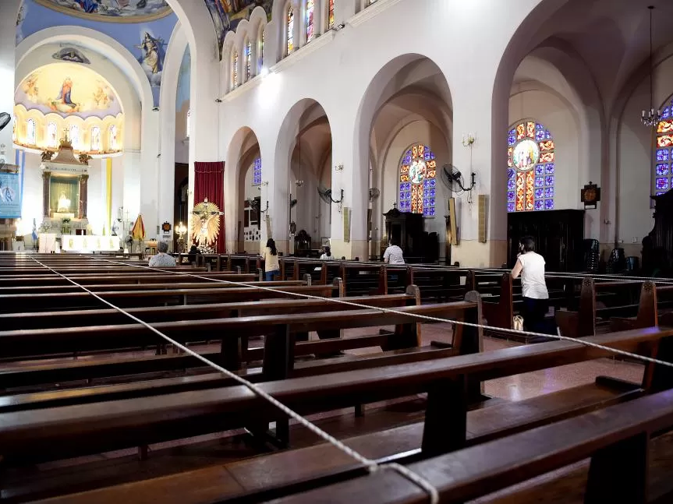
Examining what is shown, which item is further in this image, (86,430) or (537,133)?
(537,133)

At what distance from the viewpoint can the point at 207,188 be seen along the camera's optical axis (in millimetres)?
19259

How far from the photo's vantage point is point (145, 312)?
8.44 ft

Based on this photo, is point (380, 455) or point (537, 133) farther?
point (537, 133)

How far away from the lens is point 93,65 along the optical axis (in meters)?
25.2

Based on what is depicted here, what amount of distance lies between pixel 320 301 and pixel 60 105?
29729 mm

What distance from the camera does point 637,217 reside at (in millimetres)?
13263

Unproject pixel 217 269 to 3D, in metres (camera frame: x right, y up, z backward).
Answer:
(-2.56, -0.37, -10.89)

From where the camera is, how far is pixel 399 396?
1458mm

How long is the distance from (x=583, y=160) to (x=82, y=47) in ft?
76.9

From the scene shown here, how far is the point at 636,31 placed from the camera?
11.7m

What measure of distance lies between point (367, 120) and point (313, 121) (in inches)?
209

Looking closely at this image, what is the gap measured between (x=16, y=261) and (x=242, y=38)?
1227 centimetres

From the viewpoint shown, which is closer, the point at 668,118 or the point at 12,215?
the point at 668,118

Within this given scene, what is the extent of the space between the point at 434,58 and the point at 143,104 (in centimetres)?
1850

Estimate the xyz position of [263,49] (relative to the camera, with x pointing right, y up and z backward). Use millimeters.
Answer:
(-2433, 6726, -16888)

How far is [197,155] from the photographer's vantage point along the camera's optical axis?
1950 centimetres

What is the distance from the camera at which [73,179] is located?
89.2ft

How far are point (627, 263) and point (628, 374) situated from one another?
9.67 m

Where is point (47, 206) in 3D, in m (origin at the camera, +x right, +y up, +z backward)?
(-15.19, 2.37, -26.56)

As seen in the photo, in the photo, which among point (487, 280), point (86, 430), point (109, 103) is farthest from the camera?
point (109, 103)

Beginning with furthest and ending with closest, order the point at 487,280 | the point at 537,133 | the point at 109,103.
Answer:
the point at 109,103
the point at 537,133
the point at 487,280

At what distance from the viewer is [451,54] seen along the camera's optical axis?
10214 millimetres
